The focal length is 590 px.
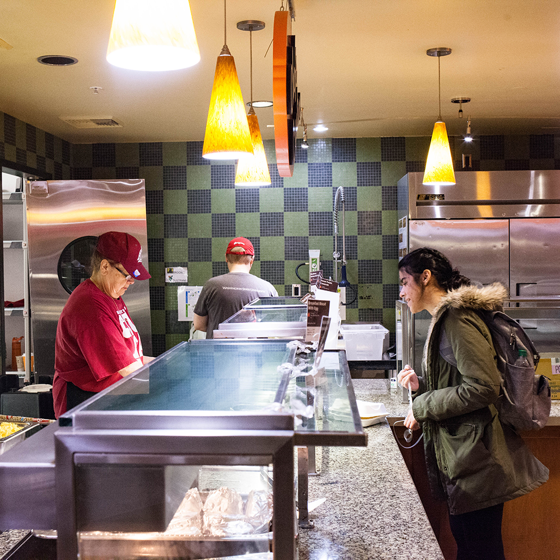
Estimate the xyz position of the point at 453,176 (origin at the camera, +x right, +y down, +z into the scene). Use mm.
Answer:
(953, -568, 3230)

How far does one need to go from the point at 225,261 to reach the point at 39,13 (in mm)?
3296

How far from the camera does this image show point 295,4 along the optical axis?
2643mm

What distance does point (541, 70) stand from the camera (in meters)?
3.64

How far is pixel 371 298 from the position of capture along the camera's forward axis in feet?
18.5

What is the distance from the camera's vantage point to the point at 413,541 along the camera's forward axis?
1618 millimetres

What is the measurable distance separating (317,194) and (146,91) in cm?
213

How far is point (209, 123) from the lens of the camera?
1946 millimetres

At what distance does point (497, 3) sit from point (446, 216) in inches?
93.7

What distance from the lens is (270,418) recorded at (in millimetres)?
1085

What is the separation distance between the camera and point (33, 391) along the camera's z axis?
13.6ft

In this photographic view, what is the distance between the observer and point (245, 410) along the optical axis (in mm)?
1135

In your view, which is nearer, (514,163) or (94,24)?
(94,24)

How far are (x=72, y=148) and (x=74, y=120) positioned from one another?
3.27 feet

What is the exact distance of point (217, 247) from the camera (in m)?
5.71

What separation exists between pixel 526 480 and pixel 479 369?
18.1 inches

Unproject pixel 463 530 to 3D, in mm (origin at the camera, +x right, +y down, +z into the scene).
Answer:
(682, 932, 2186)

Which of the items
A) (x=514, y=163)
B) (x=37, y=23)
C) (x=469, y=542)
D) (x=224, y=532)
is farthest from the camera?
(x=514, y=163)

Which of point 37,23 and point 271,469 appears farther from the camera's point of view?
point 37,23

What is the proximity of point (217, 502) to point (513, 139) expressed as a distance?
5.07m

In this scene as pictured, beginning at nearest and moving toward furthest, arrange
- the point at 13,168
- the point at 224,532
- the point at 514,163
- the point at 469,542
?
the point at 224,532
the point at 469,542
the point at 13,168
the point at 514,163

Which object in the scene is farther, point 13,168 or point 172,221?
point 172,221

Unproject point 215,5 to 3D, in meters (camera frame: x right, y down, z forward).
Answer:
(-0.29, -1.24, 2.65)
